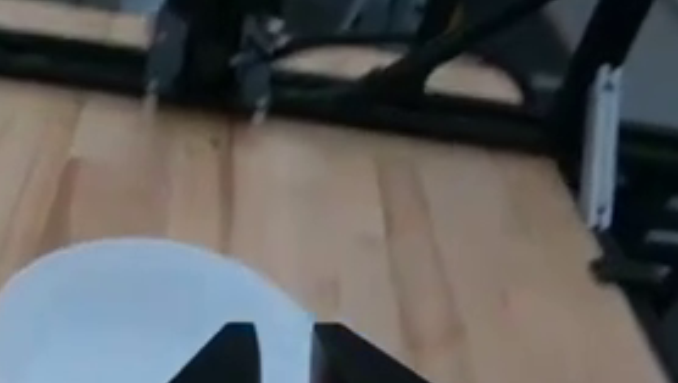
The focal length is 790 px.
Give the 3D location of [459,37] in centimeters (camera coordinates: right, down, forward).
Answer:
(10.8, -14.1, 76.2)

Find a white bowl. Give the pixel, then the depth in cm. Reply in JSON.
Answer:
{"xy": [279, 372], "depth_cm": 35.9}

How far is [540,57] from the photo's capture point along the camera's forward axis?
97.9 cm

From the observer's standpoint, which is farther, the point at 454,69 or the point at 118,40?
the point at 454,69

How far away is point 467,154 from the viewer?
0.81 metres

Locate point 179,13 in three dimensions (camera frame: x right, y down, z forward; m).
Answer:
(-0.155, -0.171, 0.753)

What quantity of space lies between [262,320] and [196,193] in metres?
0.29

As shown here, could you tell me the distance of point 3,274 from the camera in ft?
1.73

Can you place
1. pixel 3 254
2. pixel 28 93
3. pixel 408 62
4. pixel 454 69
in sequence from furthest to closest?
1. pixel 454 69
2. pixel 408 62
3. pixel 28 93
4. pixel 3 254

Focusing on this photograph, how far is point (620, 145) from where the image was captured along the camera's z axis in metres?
0.84

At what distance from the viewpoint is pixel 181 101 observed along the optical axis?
30.14 inches

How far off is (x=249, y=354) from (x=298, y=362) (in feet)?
0.93

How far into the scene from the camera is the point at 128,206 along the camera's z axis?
24.49 inches

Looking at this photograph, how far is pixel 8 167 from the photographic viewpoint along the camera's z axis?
0.63 m

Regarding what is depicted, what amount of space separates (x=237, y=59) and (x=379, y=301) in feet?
0.95

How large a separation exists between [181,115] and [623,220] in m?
0.47

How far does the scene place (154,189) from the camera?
64.9cm

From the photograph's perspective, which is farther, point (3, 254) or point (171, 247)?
point (3, 254)
